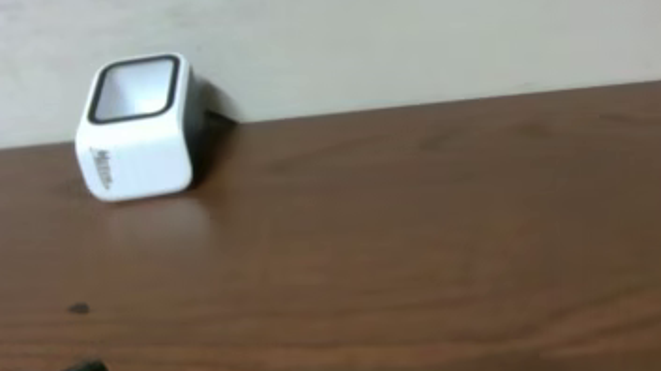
How much farther into the scene does pixel (32, 156) lie than pixel (176, 263)? [centimetres] 22.0
Estimate the distance between the camera and pixel (212, 343). [centimetres] 36.5
Report the point-to-point distance between pixel (32, 156) and pixel (660, 122). [centimetres] 61.1
Compute the depth of pixel (143, 160) in camera coordinates. [centimetres] 51.3
